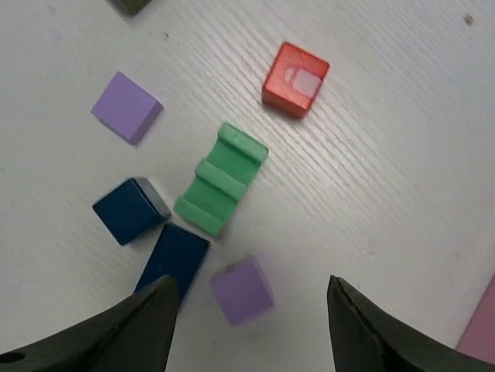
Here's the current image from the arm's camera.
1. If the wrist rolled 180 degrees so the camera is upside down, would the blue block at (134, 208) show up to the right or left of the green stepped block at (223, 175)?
right
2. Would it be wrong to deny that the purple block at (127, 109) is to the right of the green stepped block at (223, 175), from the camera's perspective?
no
